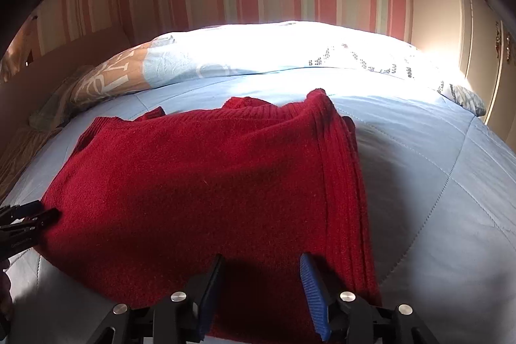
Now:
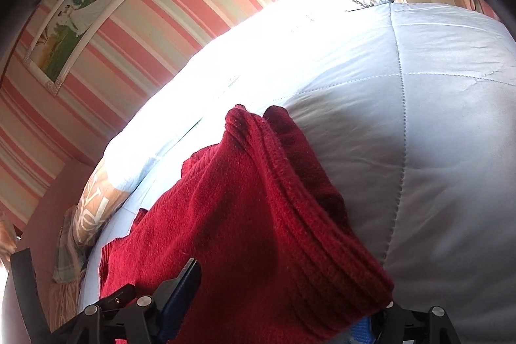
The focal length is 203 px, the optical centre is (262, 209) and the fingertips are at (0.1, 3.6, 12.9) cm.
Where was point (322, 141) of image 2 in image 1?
[367, 175]
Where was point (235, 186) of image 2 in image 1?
[292, 162]
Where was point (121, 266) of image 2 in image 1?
[108, 148]
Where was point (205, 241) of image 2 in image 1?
[234, 186]
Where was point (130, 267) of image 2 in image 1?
[121, 155]
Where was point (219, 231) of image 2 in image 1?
[255, 188]
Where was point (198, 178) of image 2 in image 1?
[255, 126]
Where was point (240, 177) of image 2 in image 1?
[301, 158]
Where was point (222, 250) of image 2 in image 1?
[249, 207]
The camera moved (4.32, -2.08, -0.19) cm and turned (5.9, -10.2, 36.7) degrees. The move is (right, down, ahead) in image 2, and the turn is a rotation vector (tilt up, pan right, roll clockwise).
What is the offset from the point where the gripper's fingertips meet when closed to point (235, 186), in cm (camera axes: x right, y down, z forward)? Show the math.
In image 1: (292, 162)
Lens distortion: small
With the camera's turn undone = (292, 162) rotated by (-5.9, 10.2, -36.7) degrees = (298, 161)
Parallax in x = 298 - 235 = 63 px
Pixels from centre = 298 - 262 = 36 px
Depth = (focal length * move right - pixels from centre * move ahead) / parallax = (203 * 4.32 - 36 * (-0.19)) / 63 = (876.96 - (-6.84)) / 63 = 883.8 / 63 = 14.0 cm
Right of the camera = (x - centre x) * depth / focal length = (235 - 262) * 14.0 / 203 = -1.9 cm
Down from the camera = (y - centre y) * depth / focal length = (186 - 209) * 14.0 / 203 = -1.6 cm
From the fingertips = (right, down, depth) - fingertips = (-1.9, -1.6, 14.0) - (0.1, 3.6, 12.9) = (-2.0, -5.2, 1.1) cm
Would closing now pinch that exact spot? no
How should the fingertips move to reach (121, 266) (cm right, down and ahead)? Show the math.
In image 1: (108, 148)
Lens distortion: noticeable, but triangulation still works here
With the camera's turn undone = (108, 148) rotated by (-5.9, 10.2, -36.7) degrees = (158, 255)
Parallax in x = 158 - 121 = 37 px
Pixels from centre = 158 - 262 = -104 px
Depth = (focal length * move right - pixels from centre * move ahead) / parallax = (203 * 4.32 - (-104) * (-0.19)) / 37 = (876.96 - 19.76) / 37 = 857.2 / 37 = 23.2 cm
Right of the camera ~ -20.5 cm
Down from the camera ~ 8.3 cm
From the fingertips = (right, down, depth) - fingertips = (-20.5, 8.3, 23.2) - (0.1, 3.6, 12.9) = (-20.6, 4.7, 10.3) cm
Would closing now pinch that exact spot? no
